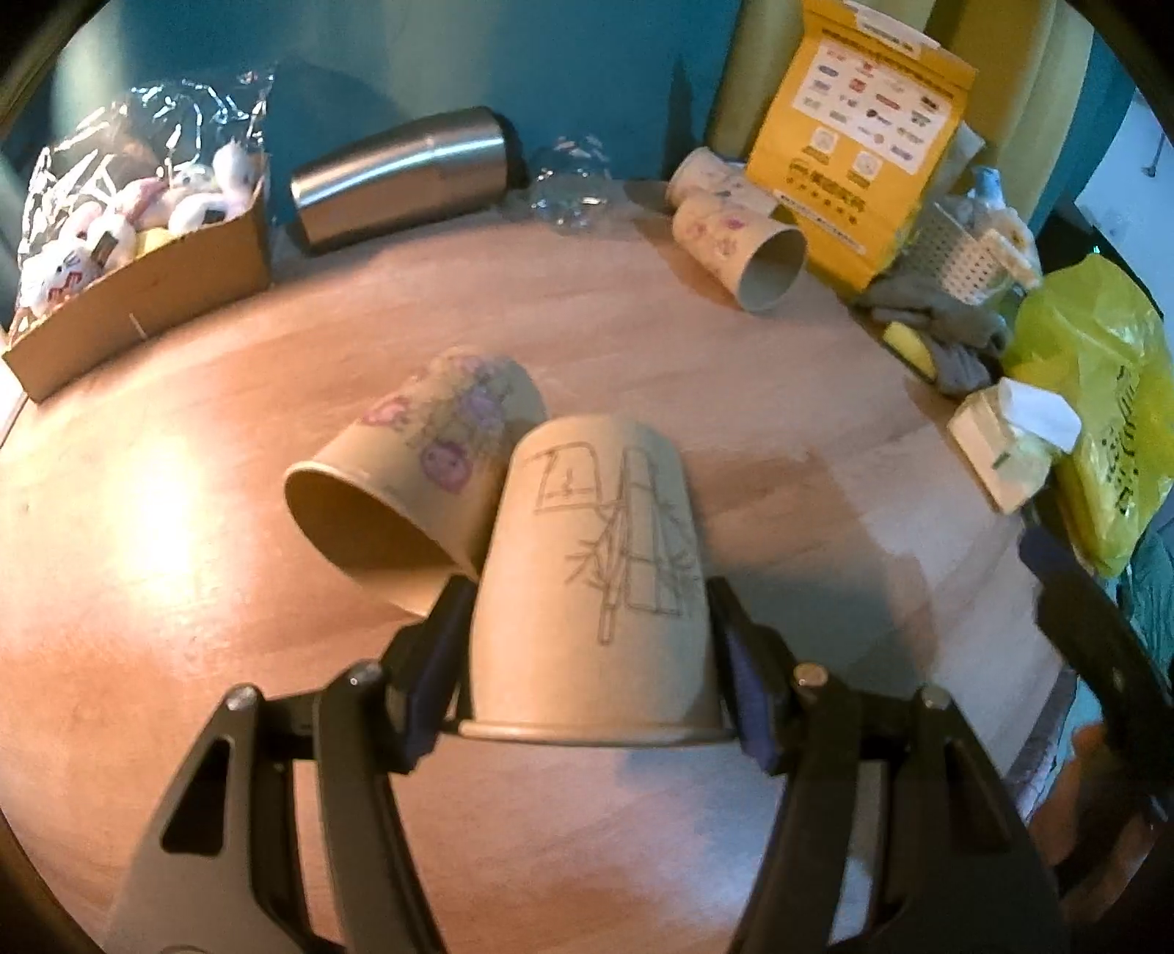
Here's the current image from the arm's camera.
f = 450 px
Is there more horizontal room between the cloth at (x=938, y=330) and the right edge of the photo than between it and the left edge? Answer: no
Suppose the beige paper cup at (x=593, y=572) and the steel tumbler at (x=403, y=177) swapped positions. From the camera's view, which side of the beige paper cup at (x=593, y=572) would the steel tumbler at (x=403, y=177) sit on, right or left? Answer: right
Which side border of the image, right or left, has more space between it and the yellow paper bag at (x=858, y=140)? Answer: left
Would tapping the steel tumbler at (x=403, y=177) from the left move it closer to the middle of the image? Answer: yes
